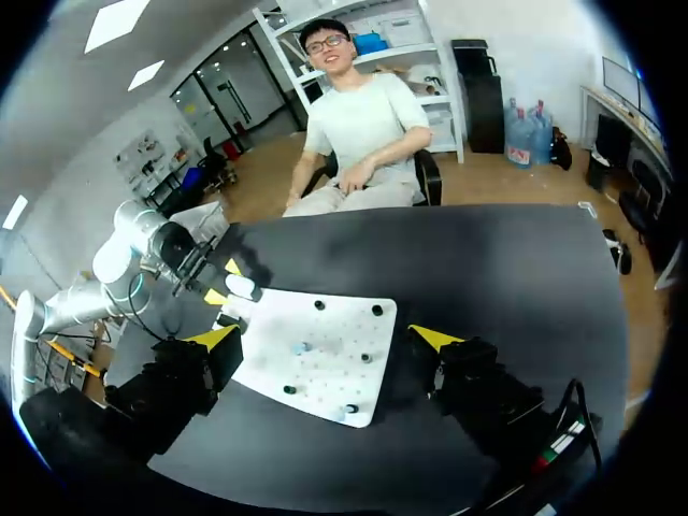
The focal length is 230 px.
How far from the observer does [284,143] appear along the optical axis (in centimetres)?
354.0

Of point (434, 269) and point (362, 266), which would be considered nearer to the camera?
point (434, 269)

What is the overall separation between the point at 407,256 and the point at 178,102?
18.028ft

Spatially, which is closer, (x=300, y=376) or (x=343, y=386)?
(x=343, y=386)

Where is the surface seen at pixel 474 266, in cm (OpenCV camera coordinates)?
(19.0, 2.0, 26.0)

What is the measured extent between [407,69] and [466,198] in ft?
3.393

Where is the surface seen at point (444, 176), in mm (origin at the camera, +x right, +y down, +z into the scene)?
(866, -569, 1533)

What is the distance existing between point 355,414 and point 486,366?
7.69 inches

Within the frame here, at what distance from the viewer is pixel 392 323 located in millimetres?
253

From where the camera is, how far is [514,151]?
1208 millimetres

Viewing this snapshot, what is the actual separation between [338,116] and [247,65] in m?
4.142

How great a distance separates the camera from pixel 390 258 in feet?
1.059

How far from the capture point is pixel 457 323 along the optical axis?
225 mm

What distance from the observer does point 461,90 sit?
1.323 metres

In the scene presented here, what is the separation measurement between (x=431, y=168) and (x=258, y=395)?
2.695ft

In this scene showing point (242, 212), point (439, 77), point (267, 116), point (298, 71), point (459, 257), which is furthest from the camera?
point (267, 116)

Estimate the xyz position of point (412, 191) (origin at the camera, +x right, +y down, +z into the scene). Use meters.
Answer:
(0.287, -0.210, 0.758)

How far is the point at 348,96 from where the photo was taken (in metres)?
0.710

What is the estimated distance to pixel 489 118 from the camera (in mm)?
1287

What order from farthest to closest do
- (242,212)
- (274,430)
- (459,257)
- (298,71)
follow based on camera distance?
(242,212) → (298,71) → (459,257) → (274,430)

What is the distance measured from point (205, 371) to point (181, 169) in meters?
4.936

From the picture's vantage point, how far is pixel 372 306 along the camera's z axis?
264 millimetres

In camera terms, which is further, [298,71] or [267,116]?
[267,116]
